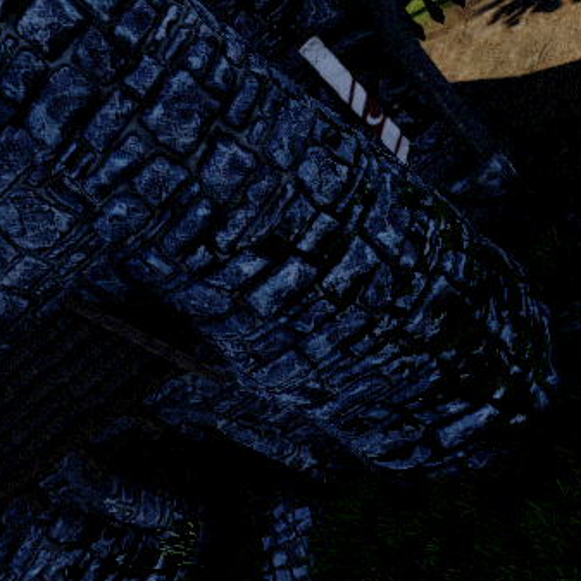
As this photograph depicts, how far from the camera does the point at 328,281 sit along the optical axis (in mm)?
6604

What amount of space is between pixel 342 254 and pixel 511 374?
3.66 meters

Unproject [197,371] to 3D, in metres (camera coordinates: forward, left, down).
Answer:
(6.60, 1.12, 0.92)

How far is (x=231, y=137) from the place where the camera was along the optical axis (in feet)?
18.8

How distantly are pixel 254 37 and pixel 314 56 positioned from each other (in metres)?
1.22

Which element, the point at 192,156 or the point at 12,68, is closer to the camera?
the point at 12,68

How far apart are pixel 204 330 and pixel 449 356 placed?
336 cm

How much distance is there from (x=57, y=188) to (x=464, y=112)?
7.08 m

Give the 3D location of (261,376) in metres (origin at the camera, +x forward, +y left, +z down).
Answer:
(7.66, 0.43, 1.12)

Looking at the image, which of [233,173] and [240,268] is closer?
[233,173]

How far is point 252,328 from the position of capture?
709 cm

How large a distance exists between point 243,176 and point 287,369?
287 cm

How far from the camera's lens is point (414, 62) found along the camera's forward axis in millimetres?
8711

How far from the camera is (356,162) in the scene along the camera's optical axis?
6637 millimetres

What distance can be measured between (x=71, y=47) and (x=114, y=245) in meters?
2.42

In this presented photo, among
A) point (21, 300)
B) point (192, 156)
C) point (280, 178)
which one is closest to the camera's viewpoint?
point (192, 156)

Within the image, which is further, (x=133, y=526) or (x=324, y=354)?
(x=133, y=526)

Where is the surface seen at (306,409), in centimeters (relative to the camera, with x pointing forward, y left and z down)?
(850, -19, 170)

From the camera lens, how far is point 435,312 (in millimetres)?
7503

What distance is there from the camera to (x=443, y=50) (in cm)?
1561

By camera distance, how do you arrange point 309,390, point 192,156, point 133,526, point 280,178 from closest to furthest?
point 192,156, point 280,178, point 309,390, point 133,526

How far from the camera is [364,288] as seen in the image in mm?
6820

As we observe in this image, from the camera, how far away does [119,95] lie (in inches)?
200
